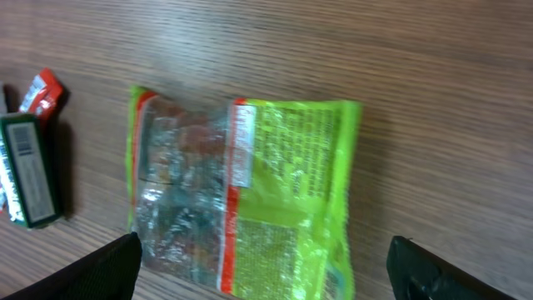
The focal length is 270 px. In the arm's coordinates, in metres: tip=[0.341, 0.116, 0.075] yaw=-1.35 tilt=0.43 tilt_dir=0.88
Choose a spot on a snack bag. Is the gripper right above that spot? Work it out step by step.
Snack bag: pixel (239, 172)
Spot straight below the gripper: (294, 200)
Gap right in the image ~ -0.034 m
Gap up in the image ~ 0.015 m
Image right, in the arm's axes = (cos(yaw), sin(yaw)) = (cos(-1.35), sin(-1.35)) = (0.219, -0.976)
Image up, in the arm's axes = (-sin(yaw), cos(yaw)) = (0.976, 0.219)
Move = gap right * image right + gap up * image up = -0.034 * (0.219, -0.976) + 0.015 * (0.976, 0.219) = (0.007, 0.036) m
Target = tip + move = (0.341, 0.116) + (0.007, 0.036) = (0.348, 0.152) m
Length of the move = sqrt(0.007**2 + 0.036**2) = 0.037 m
Lined up (within 0.02 m)? 0.037 >= 0.02, so no
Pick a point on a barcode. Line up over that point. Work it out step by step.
Barcode: pixel (22, 144)
Spot straight below the gripper: (294, 200)
Gap right in the image ~ -0.220 m
Gap up in the image ~ 0.027 m
Image right, in the arm's axes = (cos(yaw), sin(yaw)) = (cos(-1.35), sin(-1.35)) = (0.219, -0.976)
Image up, in the arm's axes = (-sin(yaw), cos(yaw)) = (0.976, 0.219)
Move = gap right * image right + gap up * image up = -0.220 * (0.219, -0.976) + 0.027 * (0.976, 0.219) = (-0.022, 0.221) m
Target = tip + move = (0.341, 0.116) + (-0.022, 0.221) = (0.319, 0.337) m
Length of the move = sqrt((-0.022)**2 + 0.221**2) = 0.222 m
Lined up already (within 0.02 m)? 0.222 >= 0.02, so no
